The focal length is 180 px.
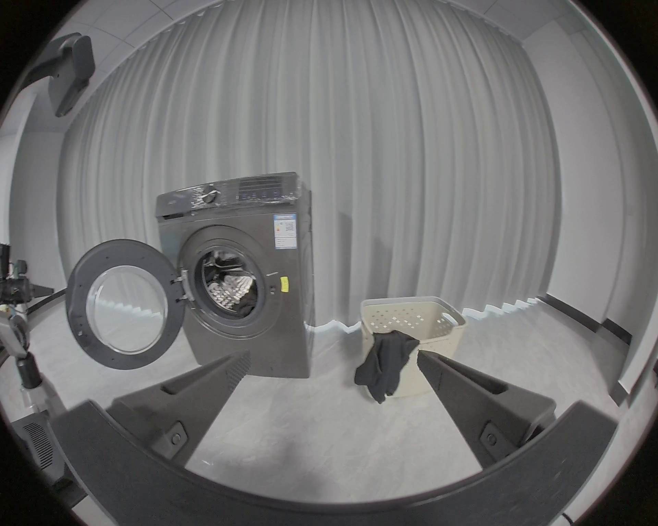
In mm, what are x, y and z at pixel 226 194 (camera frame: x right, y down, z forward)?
(-334, -219, 505)

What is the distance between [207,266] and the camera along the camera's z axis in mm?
846

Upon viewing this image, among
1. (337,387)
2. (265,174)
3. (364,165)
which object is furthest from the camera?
(364,165)

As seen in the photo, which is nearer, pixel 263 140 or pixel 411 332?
pixel 411 332

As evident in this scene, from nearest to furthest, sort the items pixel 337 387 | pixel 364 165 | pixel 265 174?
pixel 265 174 < pixel 337 387 < pixel 364 165

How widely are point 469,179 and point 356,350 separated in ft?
3.94

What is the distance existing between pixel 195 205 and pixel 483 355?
1.49 metres

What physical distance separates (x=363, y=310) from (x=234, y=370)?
634mm

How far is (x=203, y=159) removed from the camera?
2.764 feet

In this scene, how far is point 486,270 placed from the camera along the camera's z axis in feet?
3.20

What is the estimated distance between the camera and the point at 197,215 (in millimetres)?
520

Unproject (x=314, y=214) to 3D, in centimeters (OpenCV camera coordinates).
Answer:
(-8.0, -24.6, 90.1)

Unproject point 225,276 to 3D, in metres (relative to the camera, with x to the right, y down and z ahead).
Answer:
(-0.582, 0.081, 0.905)

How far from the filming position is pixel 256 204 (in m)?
0.51

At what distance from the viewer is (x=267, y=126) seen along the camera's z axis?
83.7 cm

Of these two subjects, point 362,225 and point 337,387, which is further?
point 362,225

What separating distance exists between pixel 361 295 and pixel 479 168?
1.09 m

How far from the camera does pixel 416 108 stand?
29.35 inches

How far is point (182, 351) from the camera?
0.78 m

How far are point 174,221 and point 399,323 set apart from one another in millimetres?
971

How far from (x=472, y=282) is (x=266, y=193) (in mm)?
1261

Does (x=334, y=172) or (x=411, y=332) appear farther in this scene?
(x=334, y=172)

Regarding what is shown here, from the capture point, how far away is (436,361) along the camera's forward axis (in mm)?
81
